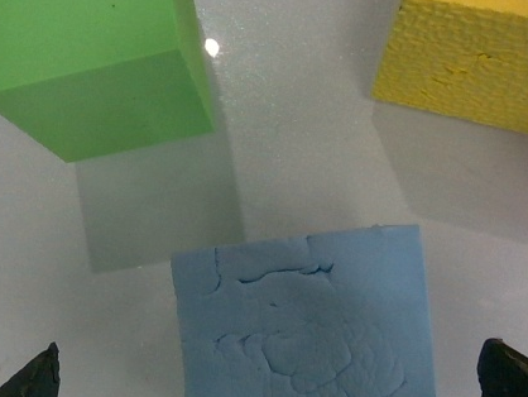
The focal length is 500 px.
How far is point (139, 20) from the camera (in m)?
0.142
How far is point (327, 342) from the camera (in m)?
0.116
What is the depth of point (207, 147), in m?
0.205
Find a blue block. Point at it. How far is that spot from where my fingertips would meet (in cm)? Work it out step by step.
Where the fingertips would meet: pixel (245, 356), depth ≈ 10.0 cm
Blue block: pixel (305, 331), depth ≈ 11.7 cm
Forward = object depth - fingertip depth = 11.7 - 10.0 = 1.7 cm
Right of the fingertips ≈ 1.5 cm
Down from the fingertips ≈ -0.2 cm
Straight-line distance = √(forward² + right² + down²) = √(1.7² + 1.5² + (-0.2)²) = 2.3 cm
